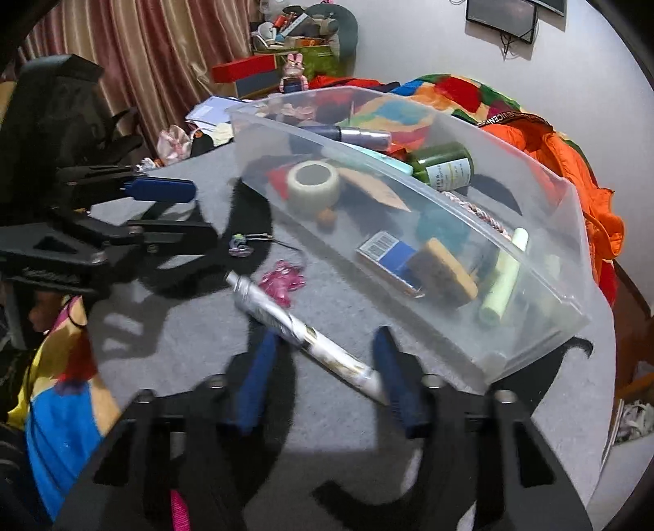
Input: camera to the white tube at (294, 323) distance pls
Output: I'd estimate 12 cm.
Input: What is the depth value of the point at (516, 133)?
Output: Around 32 cm.
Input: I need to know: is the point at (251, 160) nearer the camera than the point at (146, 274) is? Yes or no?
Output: No
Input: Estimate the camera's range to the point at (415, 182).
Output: 9 cm, roughly.
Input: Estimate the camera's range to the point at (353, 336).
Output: 13 cm from the camera.
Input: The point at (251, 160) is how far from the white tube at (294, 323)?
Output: I get 13 cm.
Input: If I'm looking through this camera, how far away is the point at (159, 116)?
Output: It's 122 cm away.
